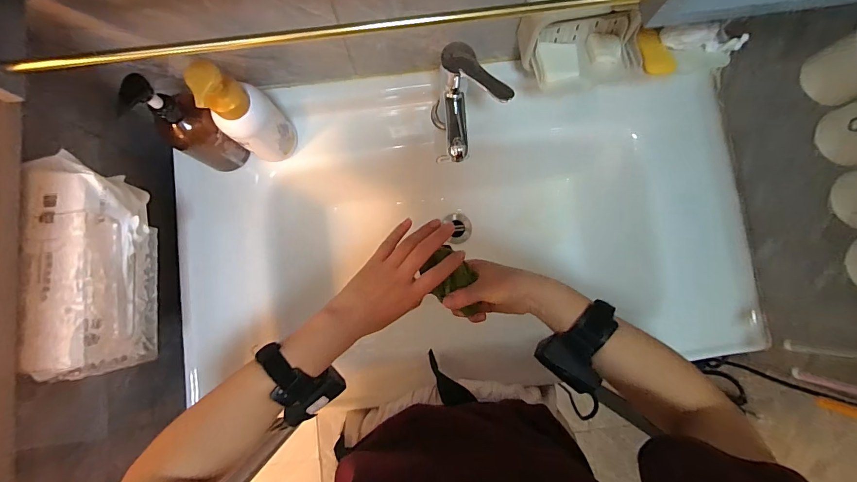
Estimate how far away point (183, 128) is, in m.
0.493
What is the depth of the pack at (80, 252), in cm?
44.3
